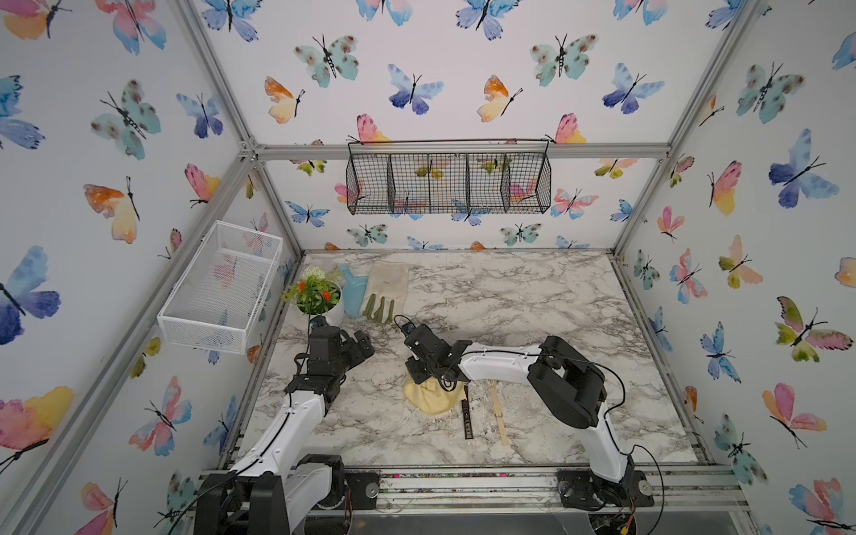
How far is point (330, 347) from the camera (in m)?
0.671
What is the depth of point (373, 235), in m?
1.221
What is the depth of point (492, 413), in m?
0.864
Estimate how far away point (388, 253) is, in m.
1.237
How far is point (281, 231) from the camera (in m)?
1.146
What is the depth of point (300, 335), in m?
1.015
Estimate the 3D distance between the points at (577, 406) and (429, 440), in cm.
43.8
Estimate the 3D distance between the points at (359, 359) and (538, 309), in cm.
58.9
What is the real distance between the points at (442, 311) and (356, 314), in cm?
26.6
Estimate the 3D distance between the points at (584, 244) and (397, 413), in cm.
90.5
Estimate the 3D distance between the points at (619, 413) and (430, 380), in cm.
49.5
